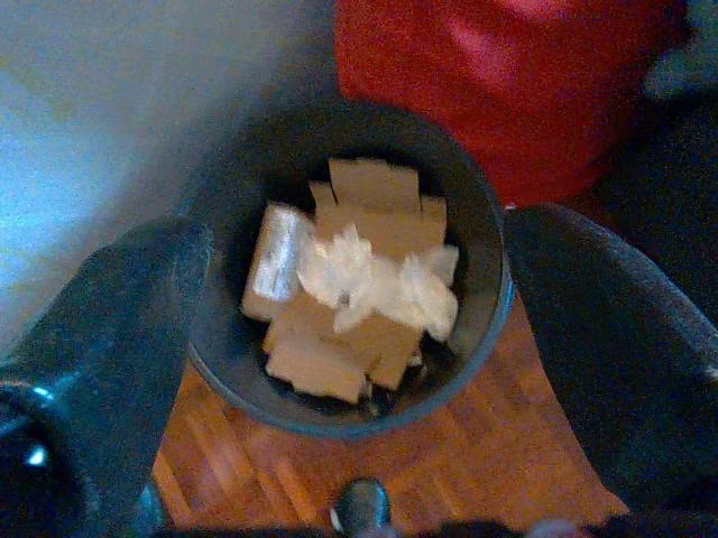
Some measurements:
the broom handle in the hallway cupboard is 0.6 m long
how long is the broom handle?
0.6 m

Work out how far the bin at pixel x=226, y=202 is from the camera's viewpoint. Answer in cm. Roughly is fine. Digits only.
45

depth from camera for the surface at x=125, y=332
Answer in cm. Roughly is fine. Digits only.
6

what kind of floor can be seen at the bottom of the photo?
brown wood-look floor

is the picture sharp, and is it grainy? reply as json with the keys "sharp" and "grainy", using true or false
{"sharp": false, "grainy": true}

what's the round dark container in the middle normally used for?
it's normally used for holding rubbish until it's thrown out.

